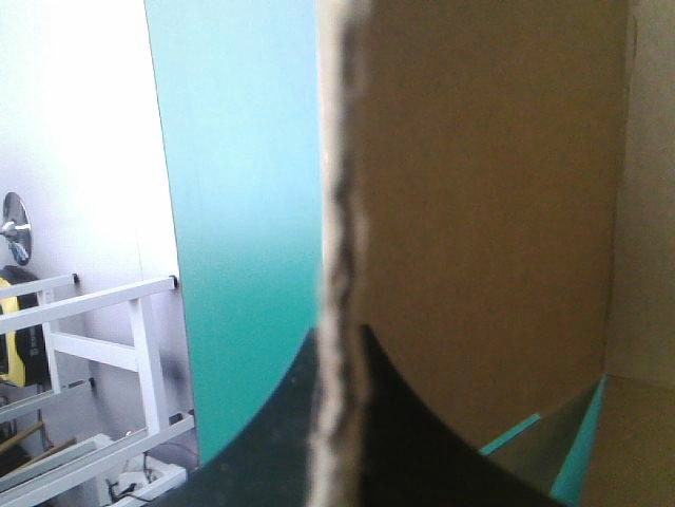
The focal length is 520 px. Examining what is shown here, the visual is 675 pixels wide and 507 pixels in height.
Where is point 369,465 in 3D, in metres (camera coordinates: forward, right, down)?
(0.069, 0.005, 0.031)

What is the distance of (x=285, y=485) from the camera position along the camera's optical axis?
62 millimetres

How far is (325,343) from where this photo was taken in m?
0.10

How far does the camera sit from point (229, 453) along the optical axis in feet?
0.23

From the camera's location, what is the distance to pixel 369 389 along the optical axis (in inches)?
3.48

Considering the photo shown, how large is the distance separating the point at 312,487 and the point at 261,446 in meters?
0.01

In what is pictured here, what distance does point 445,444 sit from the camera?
0.237 feet

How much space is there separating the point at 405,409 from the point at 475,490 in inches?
0.88

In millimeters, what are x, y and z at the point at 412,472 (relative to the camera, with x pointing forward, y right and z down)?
(65, 10, 30)

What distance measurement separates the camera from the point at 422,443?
2.85 inches

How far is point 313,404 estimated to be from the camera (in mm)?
84

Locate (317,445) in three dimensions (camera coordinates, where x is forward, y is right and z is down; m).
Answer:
(0.074, -0.002, 0.031)

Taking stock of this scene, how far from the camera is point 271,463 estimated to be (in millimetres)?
67

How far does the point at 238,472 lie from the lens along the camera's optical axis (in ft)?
0.21
